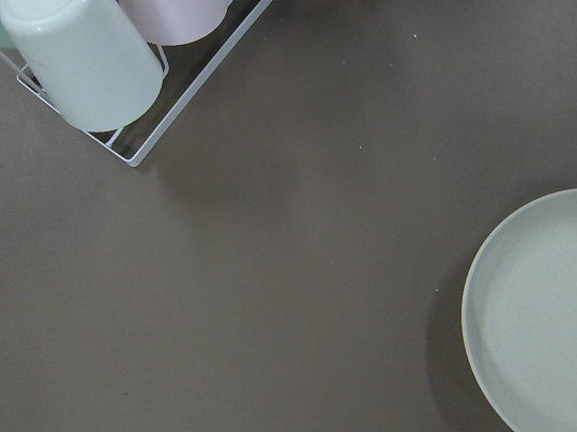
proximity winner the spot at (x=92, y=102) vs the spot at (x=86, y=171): the spot at (x=92, y=102)
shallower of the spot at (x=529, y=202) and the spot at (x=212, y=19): the spot at (x=212, y=19)
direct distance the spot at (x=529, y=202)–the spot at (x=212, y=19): 10.9 in
